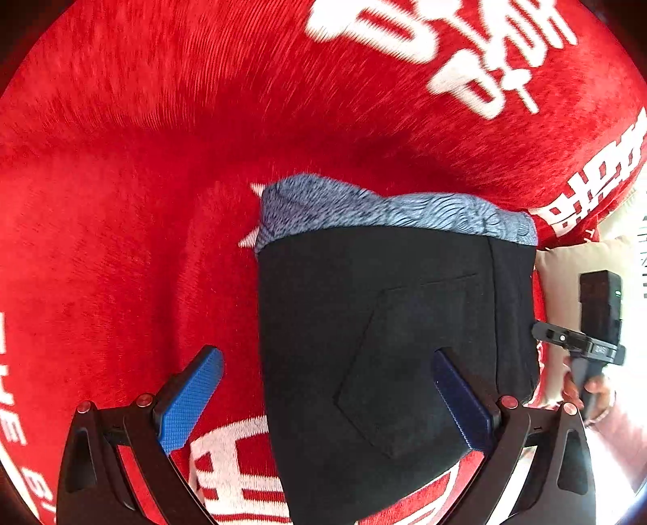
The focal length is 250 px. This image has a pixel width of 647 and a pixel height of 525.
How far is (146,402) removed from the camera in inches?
2.47

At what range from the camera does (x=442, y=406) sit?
14.7 cm

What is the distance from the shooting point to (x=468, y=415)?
0.069 metres

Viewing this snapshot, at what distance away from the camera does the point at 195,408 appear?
0.078 metres

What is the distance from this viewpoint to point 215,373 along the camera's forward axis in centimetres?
10.0

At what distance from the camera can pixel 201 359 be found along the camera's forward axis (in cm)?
9.3

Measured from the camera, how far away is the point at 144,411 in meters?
0.058

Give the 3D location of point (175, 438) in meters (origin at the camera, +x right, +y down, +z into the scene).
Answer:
(-0.051, 0.056, 0.060)

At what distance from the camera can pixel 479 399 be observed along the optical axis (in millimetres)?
67

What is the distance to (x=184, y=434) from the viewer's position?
0.217 feet
